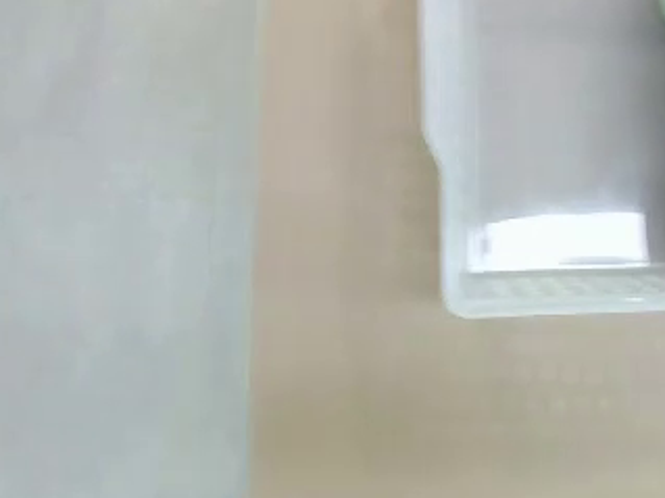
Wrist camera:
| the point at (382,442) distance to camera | 36.5 centimeters |
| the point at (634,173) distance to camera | 34.7 centimeters |
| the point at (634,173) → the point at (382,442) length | 18.3 centimeters |
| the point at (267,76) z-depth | 37.5 centimeters |
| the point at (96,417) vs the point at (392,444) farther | The point at (96,417) |
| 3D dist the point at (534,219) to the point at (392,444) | 13.1 centimeters |
